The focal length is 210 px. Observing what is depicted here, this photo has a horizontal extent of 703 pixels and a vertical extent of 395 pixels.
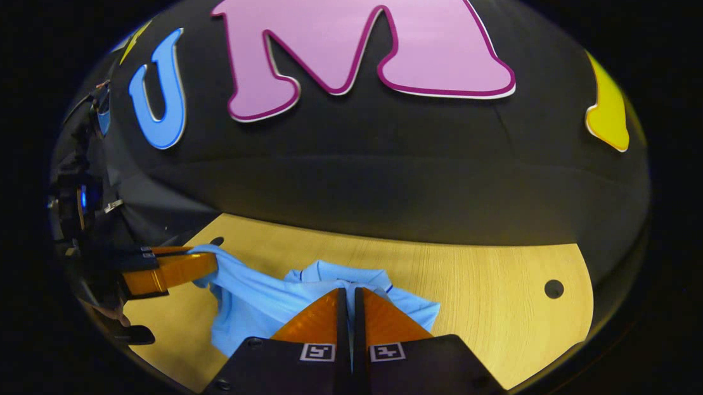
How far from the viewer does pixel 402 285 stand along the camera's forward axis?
1.044 ft

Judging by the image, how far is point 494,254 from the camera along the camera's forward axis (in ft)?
1.077

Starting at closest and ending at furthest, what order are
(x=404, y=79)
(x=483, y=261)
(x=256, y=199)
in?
(x=404, y=79) < (x=483, y=261) < (x=256, y=199)

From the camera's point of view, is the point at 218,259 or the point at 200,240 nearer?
the point at 218,259

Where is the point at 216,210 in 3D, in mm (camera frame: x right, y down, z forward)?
(-482, 52, 610)

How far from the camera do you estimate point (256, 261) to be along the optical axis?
0.413 meters

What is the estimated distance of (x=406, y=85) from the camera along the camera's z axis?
0.171m

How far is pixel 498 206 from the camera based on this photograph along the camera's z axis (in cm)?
26.0

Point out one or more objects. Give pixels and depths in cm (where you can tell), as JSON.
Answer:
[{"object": "table", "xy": [499, 283], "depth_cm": 26.6}, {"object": "shirt", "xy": [258, 302]}]

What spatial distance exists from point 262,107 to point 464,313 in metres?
0.449

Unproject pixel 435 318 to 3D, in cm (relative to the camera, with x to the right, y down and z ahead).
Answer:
(13.1, 21.3, 24.3)

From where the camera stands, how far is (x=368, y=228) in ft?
1.312

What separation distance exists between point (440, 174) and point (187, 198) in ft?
2.458

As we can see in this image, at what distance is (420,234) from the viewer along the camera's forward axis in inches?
14.76

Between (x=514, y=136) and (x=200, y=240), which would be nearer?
(x=514, y=136)

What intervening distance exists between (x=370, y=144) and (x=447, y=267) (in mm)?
291

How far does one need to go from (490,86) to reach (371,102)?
13.4 cm

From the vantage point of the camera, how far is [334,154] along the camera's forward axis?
0.862 feet
